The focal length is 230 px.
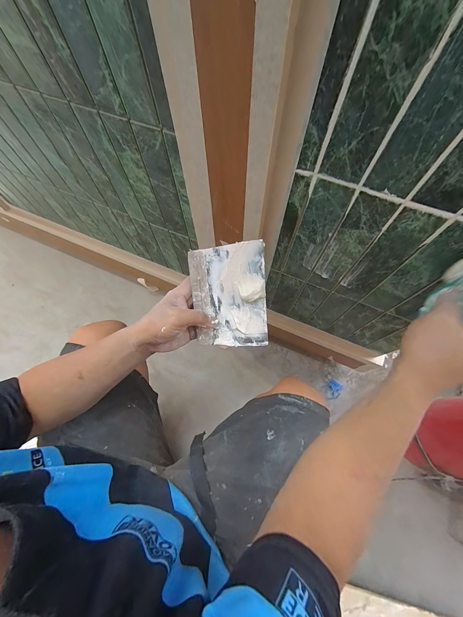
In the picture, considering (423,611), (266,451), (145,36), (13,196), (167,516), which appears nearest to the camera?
(145,36)

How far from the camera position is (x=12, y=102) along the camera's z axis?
35.1cm

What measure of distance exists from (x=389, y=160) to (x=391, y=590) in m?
0.820

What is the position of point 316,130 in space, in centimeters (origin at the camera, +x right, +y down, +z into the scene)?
(8.0, -16.7, 22.0)

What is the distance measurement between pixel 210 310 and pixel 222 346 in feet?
0.173

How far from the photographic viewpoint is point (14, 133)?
414 millimetres

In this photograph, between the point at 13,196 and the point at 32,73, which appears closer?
the point at 32,73

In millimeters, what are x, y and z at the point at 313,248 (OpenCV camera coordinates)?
(122, -90, 348)

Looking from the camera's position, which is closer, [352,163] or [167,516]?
[352,163]

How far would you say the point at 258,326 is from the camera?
1.058 ft

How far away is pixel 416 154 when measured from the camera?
20.4cm

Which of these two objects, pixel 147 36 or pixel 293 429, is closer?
pixel 147 36

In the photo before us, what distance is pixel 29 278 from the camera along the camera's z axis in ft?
2.954

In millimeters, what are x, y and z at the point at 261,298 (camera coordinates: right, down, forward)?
(41, -14, 316)

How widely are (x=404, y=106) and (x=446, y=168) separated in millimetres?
67

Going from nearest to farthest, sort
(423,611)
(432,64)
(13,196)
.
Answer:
(432,64) < (423,611) < (13,196)

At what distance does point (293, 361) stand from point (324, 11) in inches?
27.00

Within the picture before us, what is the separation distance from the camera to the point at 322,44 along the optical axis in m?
0.173

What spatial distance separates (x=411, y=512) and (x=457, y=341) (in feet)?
2.075

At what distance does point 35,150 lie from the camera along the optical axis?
0.433 m

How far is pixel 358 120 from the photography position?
0.658 ft

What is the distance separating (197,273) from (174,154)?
6.29 inches

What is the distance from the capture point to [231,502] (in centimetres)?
34.3
